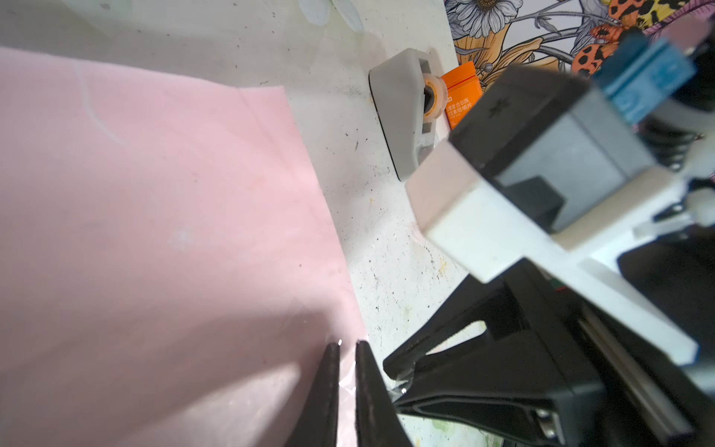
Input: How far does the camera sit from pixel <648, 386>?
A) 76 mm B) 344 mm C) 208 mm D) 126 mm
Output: A
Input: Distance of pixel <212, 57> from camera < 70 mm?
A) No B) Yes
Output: A
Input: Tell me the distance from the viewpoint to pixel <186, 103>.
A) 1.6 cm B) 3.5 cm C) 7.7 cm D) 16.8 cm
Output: C
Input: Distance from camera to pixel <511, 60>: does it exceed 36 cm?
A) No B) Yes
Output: B
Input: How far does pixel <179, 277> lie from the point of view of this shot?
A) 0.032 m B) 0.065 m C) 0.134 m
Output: B
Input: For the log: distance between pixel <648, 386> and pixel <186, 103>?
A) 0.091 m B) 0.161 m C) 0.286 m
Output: B
